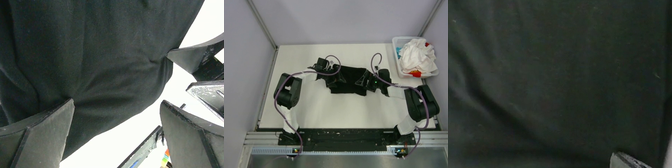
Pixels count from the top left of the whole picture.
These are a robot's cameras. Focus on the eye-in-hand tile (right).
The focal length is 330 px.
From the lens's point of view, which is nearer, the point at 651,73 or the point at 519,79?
the point at 651,73

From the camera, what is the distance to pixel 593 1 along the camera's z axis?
0.146m

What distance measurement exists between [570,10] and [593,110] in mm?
46

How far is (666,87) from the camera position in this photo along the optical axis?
0.138 meters

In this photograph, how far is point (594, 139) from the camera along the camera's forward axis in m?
0.158

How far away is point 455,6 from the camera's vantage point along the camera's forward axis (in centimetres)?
20.4

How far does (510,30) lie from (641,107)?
79 mm

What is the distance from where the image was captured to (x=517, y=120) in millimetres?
186

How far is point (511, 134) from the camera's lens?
0.190 m

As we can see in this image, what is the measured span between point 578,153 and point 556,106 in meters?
0.026

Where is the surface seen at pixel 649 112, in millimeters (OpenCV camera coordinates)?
(37, 12, 141)

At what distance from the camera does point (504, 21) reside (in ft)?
0.586

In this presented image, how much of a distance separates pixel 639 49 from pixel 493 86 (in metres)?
0.091

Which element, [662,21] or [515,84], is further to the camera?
[515,84]

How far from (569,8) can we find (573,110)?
0.155ft

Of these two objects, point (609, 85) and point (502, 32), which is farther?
point (502, 32)

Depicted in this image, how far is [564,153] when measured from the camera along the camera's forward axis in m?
0.169

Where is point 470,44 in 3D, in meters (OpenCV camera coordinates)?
(-0.056, -0.024, 0.201)

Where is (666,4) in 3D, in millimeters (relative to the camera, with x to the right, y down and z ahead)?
(39, -29, 131)

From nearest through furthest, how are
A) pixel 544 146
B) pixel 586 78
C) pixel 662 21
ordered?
pixel 662 21, pixel 586 78, pixel 544 146

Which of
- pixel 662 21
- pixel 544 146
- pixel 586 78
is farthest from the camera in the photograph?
pixel 544 146

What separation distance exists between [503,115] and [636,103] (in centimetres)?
8.2

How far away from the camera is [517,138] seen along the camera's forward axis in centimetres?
18.8
